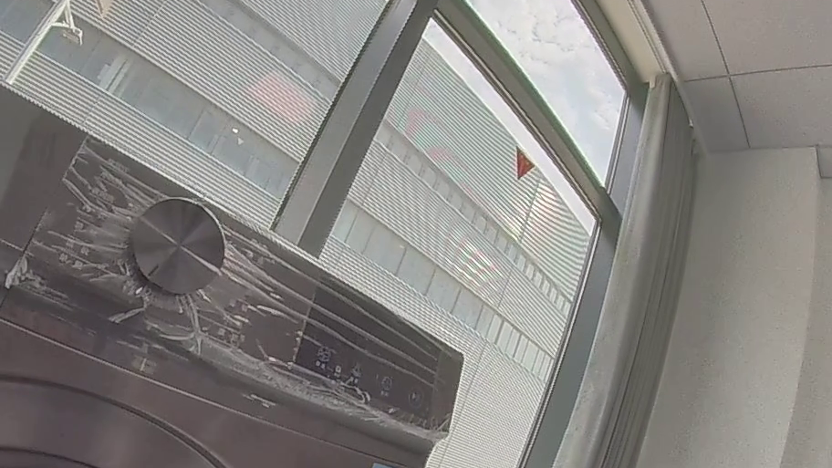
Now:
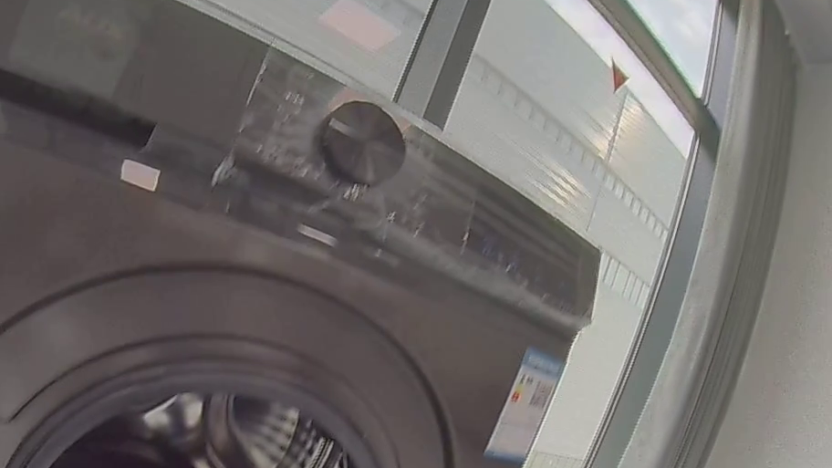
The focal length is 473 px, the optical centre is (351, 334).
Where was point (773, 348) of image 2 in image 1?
[672, 424]
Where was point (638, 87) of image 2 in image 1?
[546, 172]
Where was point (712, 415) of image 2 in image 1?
out of view
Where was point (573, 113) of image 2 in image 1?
[487, 195]
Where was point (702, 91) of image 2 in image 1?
[605, 179]
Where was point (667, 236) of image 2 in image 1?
[567, 319]
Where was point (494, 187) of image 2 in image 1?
[337, 293]
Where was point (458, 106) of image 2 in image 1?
[359, 189]
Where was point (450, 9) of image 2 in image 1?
[357, 93]
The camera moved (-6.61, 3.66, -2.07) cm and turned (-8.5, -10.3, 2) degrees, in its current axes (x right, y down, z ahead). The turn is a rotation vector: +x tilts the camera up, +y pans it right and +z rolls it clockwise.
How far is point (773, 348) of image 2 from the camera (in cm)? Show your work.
Match in image 1: (672, 424)
Lens distortion: too large to triangulate
Estimated depth ~ 177.8 cm
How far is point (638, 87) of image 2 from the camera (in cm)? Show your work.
Match in image 1: (546, 172)
Lens distortion: too large to triangulate
Estimated depth ~ 153.6 cm
